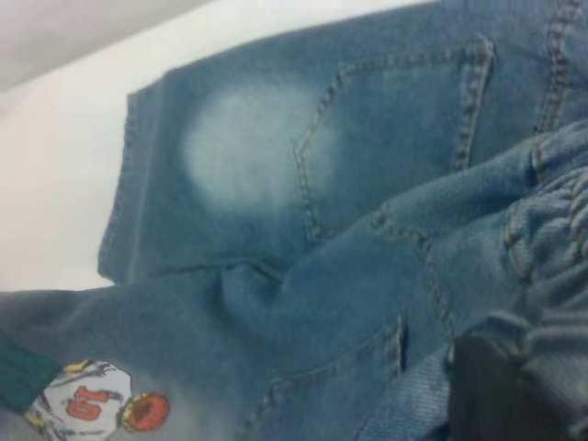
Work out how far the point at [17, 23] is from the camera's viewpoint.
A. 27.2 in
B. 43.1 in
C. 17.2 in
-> A
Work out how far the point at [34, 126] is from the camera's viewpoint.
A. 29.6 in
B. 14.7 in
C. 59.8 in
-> A
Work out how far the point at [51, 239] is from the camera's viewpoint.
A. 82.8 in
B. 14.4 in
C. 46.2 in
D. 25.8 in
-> D
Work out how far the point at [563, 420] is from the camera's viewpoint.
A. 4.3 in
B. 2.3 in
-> A
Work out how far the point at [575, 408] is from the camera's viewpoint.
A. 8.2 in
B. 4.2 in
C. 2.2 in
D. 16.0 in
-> B
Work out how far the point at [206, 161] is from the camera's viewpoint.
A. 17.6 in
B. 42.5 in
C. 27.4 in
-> A
